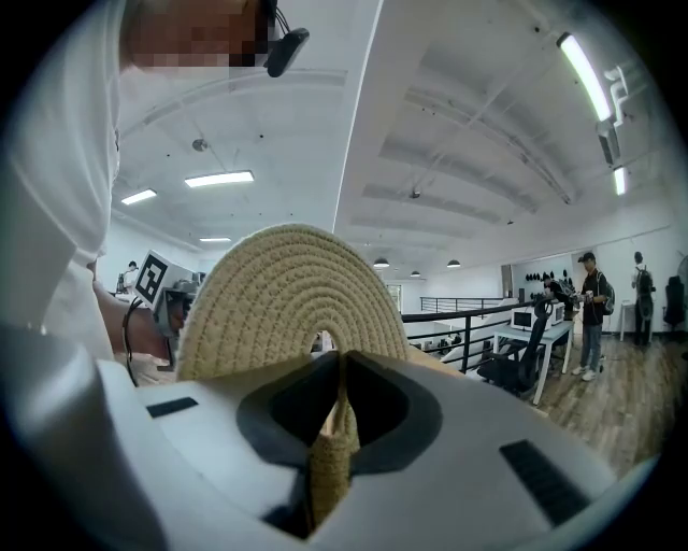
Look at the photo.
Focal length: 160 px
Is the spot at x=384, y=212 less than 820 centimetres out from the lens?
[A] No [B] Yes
[B]
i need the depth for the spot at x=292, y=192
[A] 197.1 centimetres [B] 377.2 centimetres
[B]
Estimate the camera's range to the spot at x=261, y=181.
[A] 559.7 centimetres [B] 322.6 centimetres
[B]
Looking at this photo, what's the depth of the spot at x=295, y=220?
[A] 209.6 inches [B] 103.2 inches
[A]
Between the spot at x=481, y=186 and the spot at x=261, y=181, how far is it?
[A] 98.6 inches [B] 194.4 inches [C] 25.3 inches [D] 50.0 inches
[B]
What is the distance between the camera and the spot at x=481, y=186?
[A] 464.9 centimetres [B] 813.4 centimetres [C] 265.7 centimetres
[C]
